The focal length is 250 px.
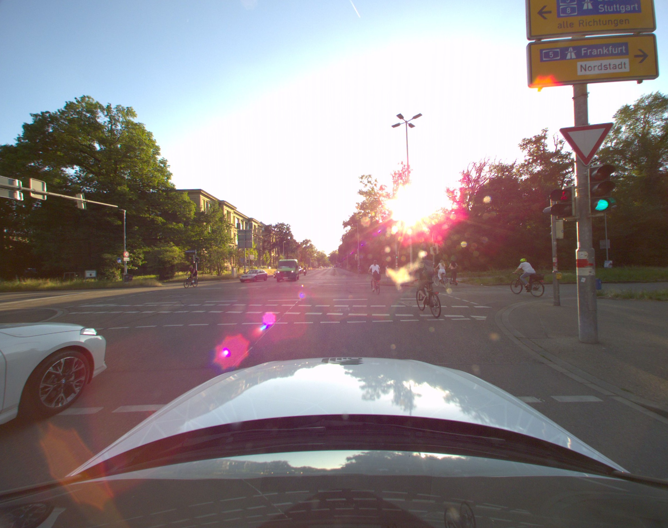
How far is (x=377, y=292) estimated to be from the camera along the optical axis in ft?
45.3

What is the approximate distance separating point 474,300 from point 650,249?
41.8m

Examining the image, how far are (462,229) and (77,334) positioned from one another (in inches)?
1858

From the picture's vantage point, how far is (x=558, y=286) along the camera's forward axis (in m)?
15.1

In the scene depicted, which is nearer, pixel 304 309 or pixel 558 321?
pixel 558 321

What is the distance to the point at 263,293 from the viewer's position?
14509 millimetres

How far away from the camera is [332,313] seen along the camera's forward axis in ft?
26.5

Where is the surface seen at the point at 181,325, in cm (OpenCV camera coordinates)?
(-429, 169, 680)

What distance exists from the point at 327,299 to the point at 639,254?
151 ft

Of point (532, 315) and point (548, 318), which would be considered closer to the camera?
point (548, 318)

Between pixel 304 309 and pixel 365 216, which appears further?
pixel 365 216

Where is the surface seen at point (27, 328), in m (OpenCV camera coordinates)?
(-3.17, 0.66, 2.55)

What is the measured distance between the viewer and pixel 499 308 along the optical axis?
825 centimetres

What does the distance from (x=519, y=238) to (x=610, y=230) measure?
9.93 m

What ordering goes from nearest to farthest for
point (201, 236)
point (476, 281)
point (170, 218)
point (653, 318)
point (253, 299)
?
1. point (653, 318)
2. point (253, 299)
3. point (476, 281)
4. point (201, 236)
5. point (170, 218)

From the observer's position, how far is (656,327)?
210 inches

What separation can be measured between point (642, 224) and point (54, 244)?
235 ft

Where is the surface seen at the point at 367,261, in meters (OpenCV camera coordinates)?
(4.76, -0.15, 42.01)

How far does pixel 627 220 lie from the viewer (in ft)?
103

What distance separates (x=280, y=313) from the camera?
8.25 m

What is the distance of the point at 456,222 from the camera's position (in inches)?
1618

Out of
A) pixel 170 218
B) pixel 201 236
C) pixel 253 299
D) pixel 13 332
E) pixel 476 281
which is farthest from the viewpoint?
pixel 170 218

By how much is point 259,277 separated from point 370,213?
80.1 feet
